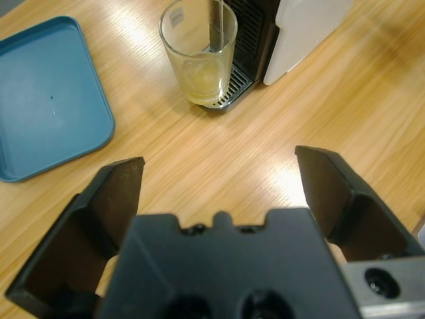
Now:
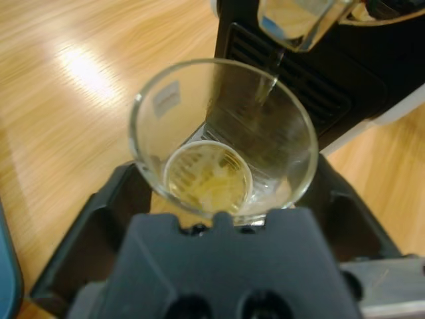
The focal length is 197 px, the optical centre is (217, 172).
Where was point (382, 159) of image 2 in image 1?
[351, 78]
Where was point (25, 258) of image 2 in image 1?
[115, 115]
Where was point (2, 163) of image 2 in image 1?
[100, 69]
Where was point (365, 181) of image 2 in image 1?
[329, 93]
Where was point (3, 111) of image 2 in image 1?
[97, 40]
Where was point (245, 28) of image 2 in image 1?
out of view
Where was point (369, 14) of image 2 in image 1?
out of view
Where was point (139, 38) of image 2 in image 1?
out of view
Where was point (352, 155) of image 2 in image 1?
[324, 74]
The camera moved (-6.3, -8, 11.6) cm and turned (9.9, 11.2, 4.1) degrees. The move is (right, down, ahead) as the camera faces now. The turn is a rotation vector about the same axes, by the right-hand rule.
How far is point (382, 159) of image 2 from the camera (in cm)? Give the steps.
In image 1: (351, 78)
Lens distortion: small
Without the rotation = (351, 78) rotated by (-9.9, -11.2, -4.1) degrees = (290, 117)
Shift in x = 290 - 382 = -92 px
Pixels from centre = 290 - 217 = 73 px
Depth = (focal length * move right - pixels from centre * move ahead) / shift = (197 * (-6.3) - 73 * 11.6) / (-92) = (-1241.1 - 846.8) / (-92) = -2087.9 / (-92) = 22.7 cm
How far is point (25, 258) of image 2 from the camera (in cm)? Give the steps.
In image 1: (115, 115)
Lens distortion: too large to triangulate
Depth by eye ~ 13.1 cm
